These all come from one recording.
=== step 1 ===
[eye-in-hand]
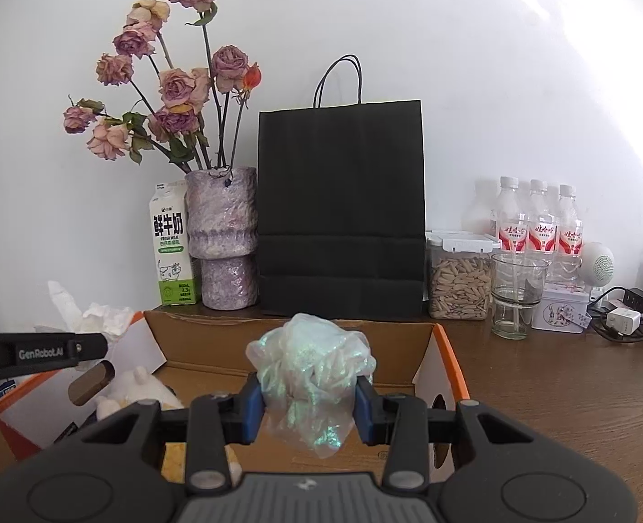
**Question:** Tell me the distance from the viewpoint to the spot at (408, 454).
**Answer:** 6.2cm.

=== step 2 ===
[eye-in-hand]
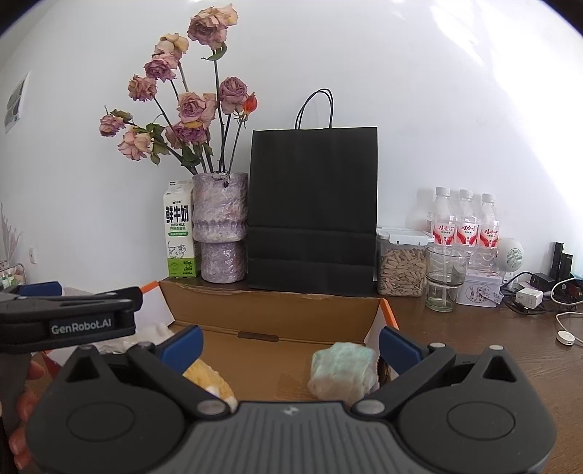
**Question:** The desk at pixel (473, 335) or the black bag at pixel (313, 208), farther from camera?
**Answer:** The black bag.

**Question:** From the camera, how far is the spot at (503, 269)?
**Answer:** 49.8cm.

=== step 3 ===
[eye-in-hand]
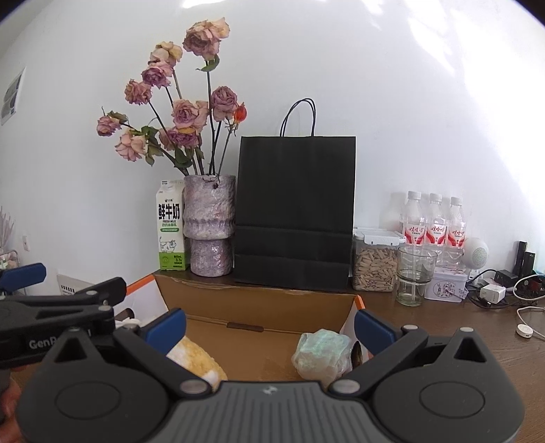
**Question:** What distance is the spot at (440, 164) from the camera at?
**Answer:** 55.9cm.

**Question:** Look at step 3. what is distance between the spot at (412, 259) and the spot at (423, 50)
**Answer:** 58.7cm.

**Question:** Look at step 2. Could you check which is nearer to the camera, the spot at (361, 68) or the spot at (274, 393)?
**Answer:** The spot at (274, 393).

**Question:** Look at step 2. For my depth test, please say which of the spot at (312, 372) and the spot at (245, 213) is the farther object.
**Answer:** The spot at (245, 213).

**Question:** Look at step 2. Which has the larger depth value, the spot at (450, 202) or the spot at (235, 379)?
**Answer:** The spot at (450, 202).

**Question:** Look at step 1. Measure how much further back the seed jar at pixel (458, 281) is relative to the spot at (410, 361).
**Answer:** 16.7cm.

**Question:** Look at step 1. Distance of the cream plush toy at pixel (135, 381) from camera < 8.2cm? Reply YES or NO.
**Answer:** NO.

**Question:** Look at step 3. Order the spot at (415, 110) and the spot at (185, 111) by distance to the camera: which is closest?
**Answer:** The spot at (185, 111).

